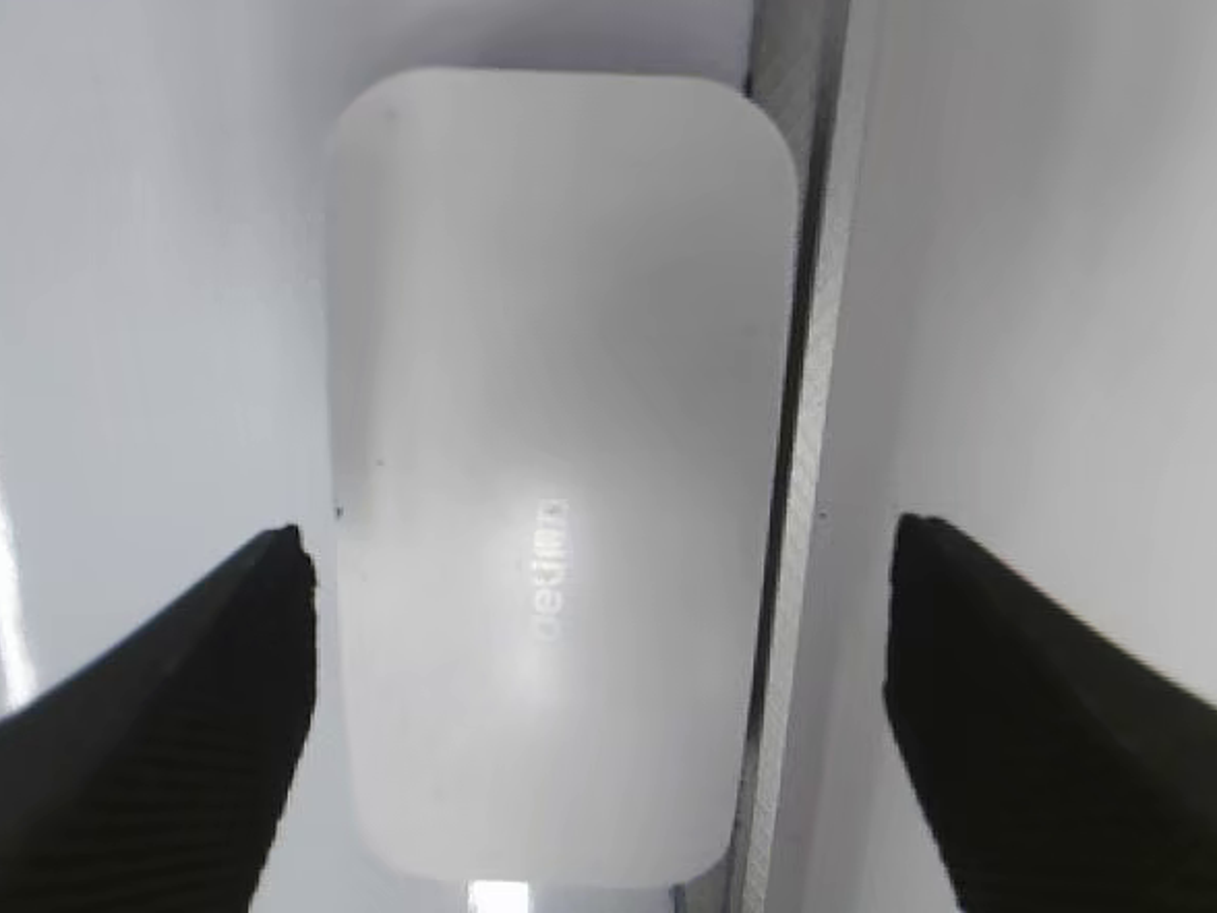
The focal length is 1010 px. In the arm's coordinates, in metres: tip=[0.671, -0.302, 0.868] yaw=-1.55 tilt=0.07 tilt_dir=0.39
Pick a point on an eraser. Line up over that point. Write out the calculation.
Eraser: pixel (561, 477)
Spot straight below the gripper: (598, 490)
Offset right in the image ≈ -0.005 m
Offset up in the image ≈ 0.002 m
Image right, in the arm's axes = (cos(yaw), sin(yaw)) = (cos(-1.55), sin(-1.55)) = (0.021, -1.000)
Image up, in the arm's axes = (-sin(yaw), cos(yaw)) = (1.000, 0.021)
Move = offset right × image right + offset up × image up = -0.005 × (0.021, -1.000) + 0.002 × (1.000, 0.021) = (0.002, 0.005) m
New position = tip + move = (0.671, -0.302) + (0.002, 0.005) = (0.673, -0.297) m
Length of the move = √(0.002² + 0.005²) = 0.005 m
Lined up to begin with (within 0.02 m)? 0.005 < 0.02, so yes
